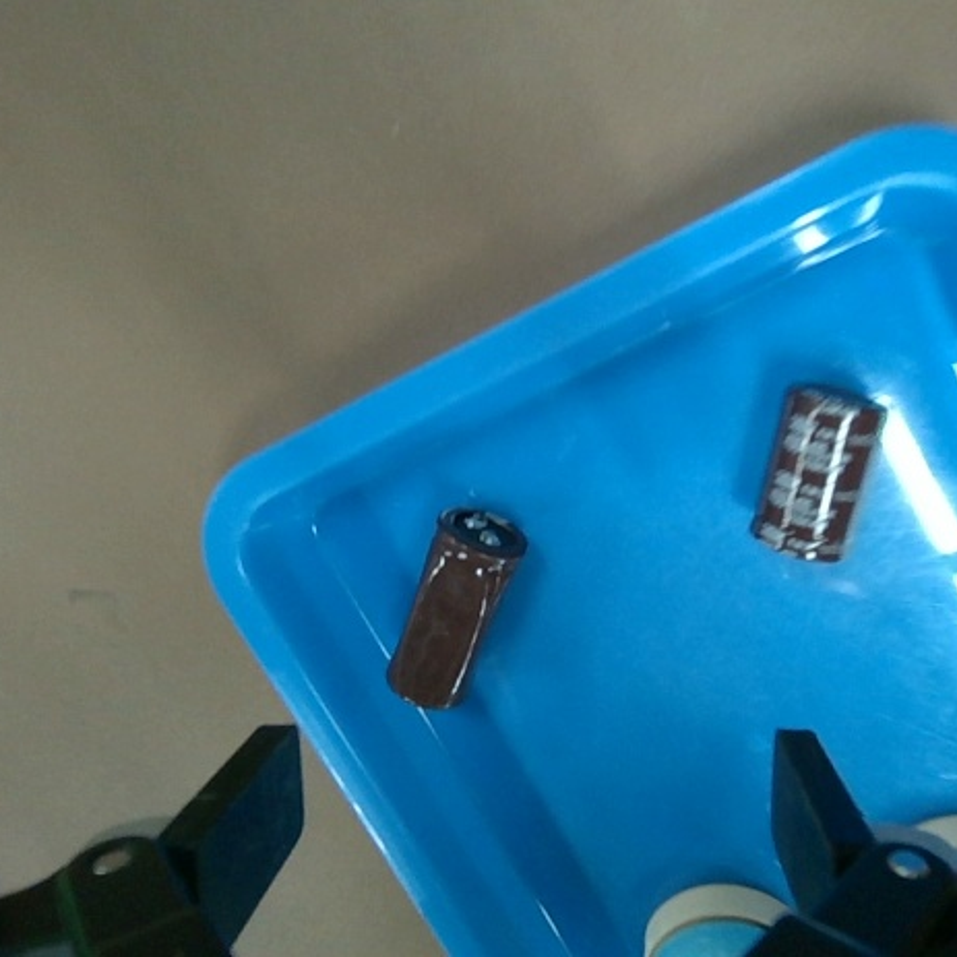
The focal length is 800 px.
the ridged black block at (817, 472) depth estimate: 219 mm
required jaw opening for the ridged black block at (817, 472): 26 mm
